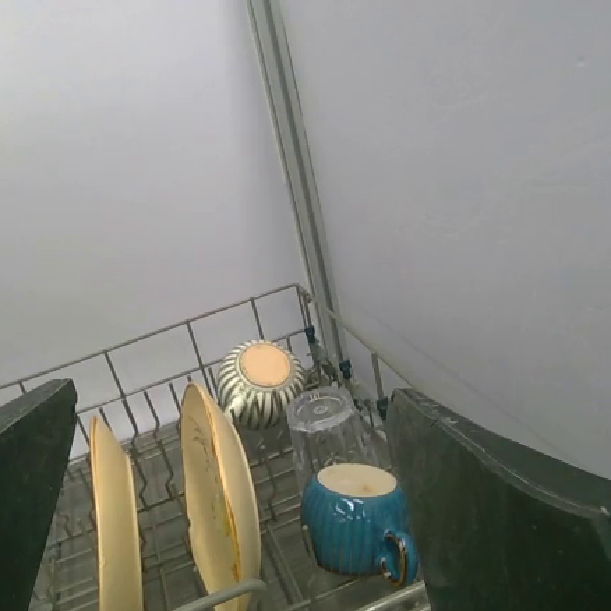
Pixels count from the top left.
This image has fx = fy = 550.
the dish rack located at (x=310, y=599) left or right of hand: Right.
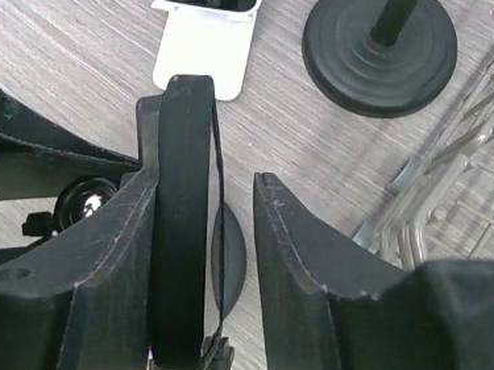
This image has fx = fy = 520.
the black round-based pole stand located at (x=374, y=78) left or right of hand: Right.
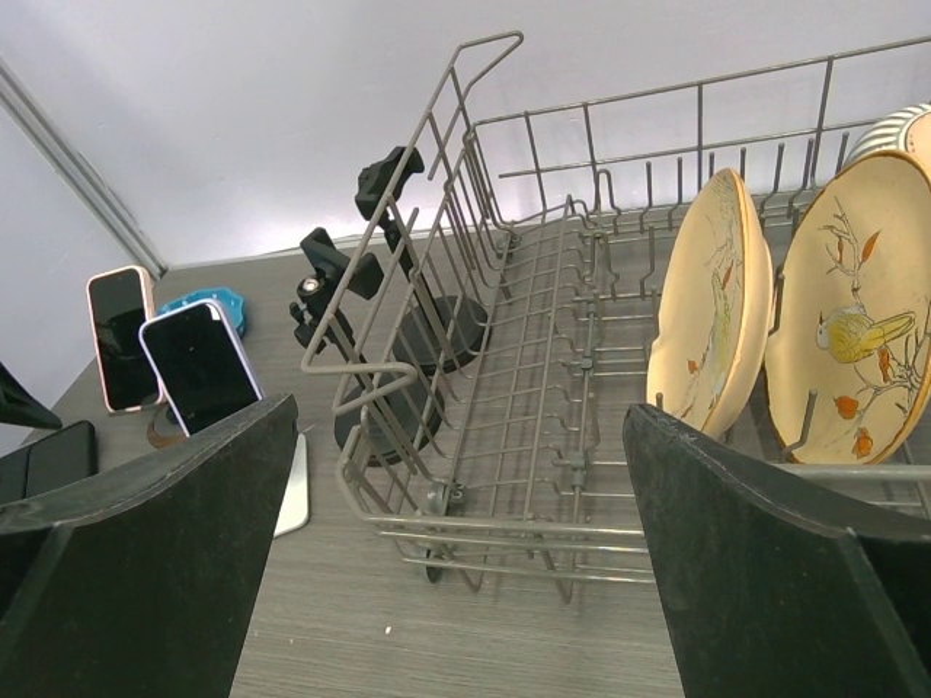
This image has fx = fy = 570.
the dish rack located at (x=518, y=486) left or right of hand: Right.
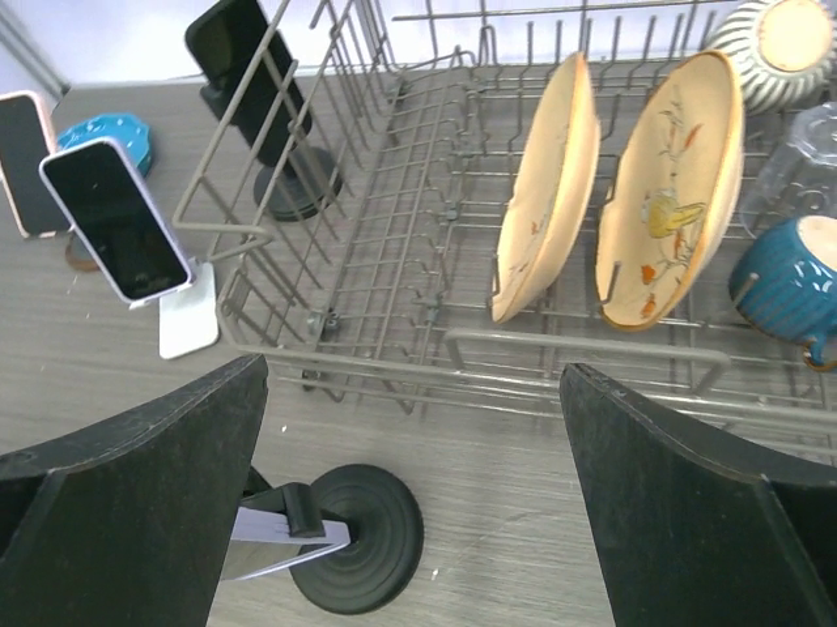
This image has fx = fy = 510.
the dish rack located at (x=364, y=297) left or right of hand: Left.
